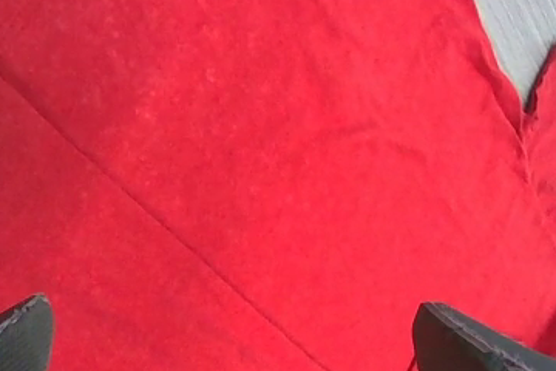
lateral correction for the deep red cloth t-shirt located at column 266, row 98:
Right
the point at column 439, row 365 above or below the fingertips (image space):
Below
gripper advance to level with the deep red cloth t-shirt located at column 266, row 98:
0.183 m
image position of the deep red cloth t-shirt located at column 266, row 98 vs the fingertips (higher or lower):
Higher
